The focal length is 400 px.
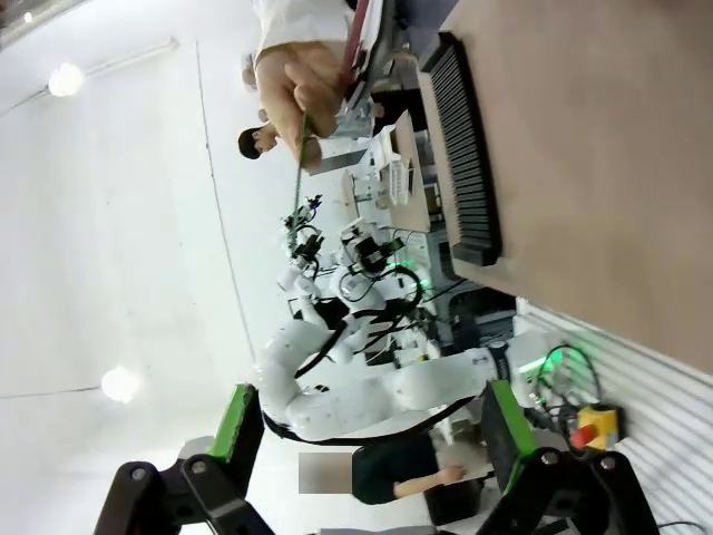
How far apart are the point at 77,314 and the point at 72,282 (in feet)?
1.408

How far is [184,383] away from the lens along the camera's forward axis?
4.874m

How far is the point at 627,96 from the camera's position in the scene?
32.8 centimetres

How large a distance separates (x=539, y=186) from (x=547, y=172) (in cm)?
3.4

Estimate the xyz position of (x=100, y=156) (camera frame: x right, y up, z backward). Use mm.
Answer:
(-3146, 1478, -4075)

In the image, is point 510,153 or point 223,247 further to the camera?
point 223,247

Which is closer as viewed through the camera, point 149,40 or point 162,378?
point 149,40

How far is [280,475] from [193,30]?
5.160m

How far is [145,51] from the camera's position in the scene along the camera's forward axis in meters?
3.924

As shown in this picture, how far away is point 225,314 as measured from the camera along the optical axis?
16.009 ft

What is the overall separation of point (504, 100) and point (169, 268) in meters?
4.731

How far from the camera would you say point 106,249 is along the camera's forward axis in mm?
4313

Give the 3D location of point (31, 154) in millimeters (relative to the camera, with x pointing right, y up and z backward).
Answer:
(-4217, 1590, -3799)

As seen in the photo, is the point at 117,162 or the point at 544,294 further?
the point at 117,162

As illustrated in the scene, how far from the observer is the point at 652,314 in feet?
1.207

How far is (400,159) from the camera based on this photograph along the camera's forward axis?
81.44 inches

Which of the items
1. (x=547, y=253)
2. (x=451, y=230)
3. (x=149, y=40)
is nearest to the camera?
(x=547, y=253)

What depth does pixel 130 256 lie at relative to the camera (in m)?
4.426

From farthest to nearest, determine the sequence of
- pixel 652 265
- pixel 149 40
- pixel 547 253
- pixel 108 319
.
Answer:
pixel 108 319 > pixel 149 40 > pixel 547 253 > pixel 652 265

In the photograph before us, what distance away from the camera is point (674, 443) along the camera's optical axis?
1.548ft

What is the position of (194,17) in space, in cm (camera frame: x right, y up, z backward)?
(-199.7, 317.8, -391.3)

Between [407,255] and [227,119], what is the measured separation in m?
3.176

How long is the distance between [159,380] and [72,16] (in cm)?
501.2
